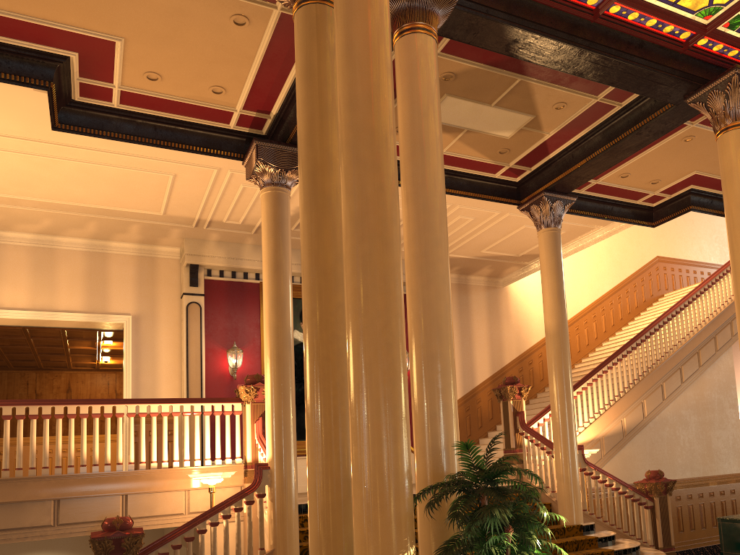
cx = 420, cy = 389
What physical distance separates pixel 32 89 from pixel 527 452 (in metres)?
8.12

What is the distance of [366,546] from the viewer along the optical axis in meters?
3.42

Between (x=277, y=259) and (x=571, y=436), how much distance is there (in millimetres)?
4869

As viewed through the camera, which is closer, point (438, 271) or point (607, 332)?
point (438, 271)

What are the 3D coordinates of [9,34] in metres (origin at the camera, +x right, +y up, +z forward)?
(-3.89, 3.33, 5.90)

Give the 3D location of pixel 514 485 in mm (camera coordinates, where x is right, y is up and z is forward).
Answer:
(646, -640, 4196)

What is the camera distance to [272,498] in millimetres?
7196

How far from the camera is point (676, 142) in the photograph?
883cm

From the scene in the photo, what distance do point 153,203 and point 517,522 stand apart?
8.66m

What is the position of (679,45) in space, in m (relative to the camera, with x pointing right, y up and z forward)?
(2.69, 3.62, 6.62)

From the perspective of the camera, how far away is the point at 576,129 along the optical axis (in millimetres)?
8297

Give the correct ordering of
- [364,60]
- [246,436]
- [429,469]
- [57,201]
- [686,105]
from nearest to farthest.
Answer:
1. [364,60]
2. [429,469]
3. [686,105]
4. [246,436]
5. [57,201]

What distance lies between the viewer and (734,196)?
675 centimetres

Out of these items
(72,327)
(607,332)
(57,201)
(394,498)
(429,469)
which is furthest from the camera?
(607,332)

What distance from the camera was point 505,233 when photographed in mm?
12285

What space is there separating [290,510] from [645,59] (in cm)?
614

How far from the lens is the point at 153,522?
779 centimetres

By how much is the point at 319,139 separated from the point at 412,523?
9.10 ft

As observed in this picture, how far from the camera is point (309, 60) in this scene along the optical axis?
14.8ft

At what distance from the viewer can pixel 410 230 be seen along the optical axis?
481 centimetres

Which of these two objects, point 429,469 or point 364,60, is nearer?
point 364,60

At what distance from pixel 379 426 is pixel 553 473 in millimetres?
6650

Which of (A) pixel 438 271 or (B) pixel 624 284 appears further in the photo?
(B) pixel 624 284
